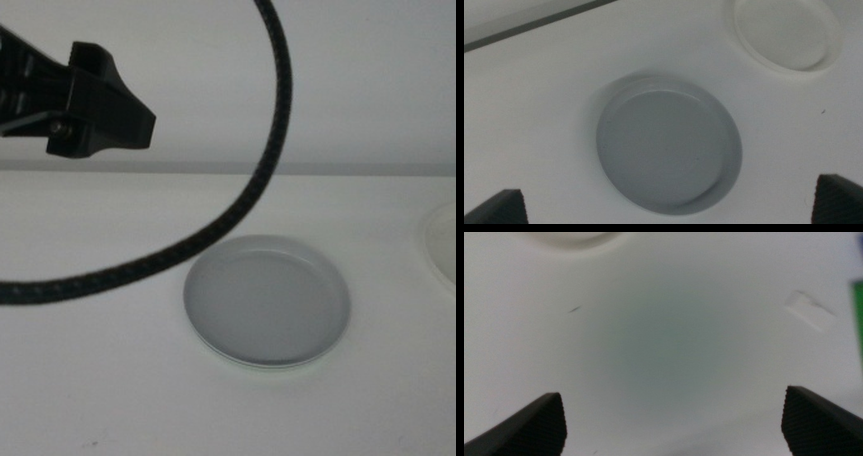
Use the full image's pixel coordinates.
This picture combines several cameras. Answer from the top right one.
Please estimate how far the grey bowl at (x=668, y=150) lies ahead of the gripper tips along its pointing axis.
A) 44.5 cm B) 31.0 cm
B)
